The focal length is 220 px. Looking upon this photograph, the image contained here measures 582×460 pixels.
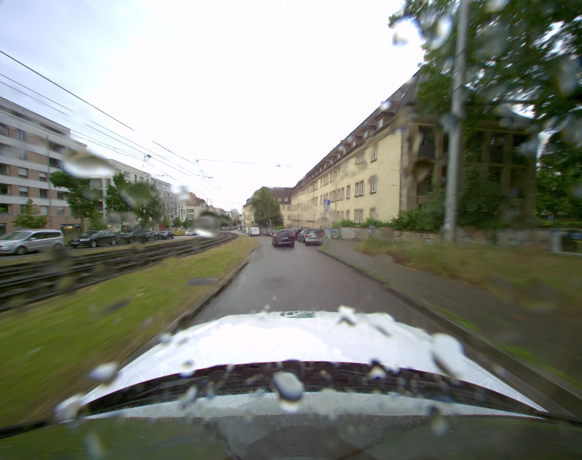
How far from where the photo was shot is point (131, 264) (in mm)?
9916

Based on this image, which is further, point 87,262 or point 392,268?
point 87,262

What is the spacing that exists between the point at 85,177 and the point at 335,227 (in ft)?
92.5

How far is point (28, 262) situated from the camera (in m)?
10.1

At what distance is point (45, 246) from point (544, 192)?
76.4 m

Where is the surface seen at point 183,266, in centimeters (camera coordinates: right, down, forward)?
(-403, 134, 784)

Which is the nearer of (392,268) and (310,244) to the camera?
(392,268)

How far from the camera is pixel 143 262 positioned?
10511 millimetres

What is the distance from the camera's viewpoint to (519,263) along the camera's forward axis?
16.7ft

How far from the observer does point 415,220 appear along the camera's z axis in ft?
56.3

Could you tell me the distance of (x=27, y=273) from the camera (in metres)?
7.71

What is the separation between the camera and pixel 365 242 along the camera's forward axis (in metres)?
12.2

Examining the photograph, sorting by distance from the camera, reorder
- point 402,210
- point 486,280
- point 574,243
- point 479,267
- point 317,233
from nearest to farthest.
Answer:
point 486,280, point 479,267, point 574,243, point 402,210, point 317,233

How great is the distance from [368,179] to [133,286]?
2736 cm

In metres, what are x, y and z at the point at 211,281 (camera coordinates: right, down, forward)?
(-2.24, 1.40, 5.87)

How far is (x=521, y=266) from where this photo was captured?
16.3ft

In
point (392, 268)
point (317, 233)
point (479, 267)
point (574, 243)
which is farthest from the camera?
point (317, 233)

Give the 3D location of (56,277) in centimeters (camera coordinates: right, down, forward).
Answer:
(-774, 156, 706)

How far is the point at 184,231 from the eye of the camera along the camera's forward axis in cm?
6505

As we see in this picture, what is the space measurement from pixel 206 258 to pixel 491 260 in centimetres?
981

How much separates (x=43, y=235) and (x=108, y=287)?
65.0 ft

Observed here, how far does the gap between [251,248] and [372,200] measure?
1785 cm

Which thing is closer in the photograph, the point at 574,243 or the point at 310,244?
the point at 574,243
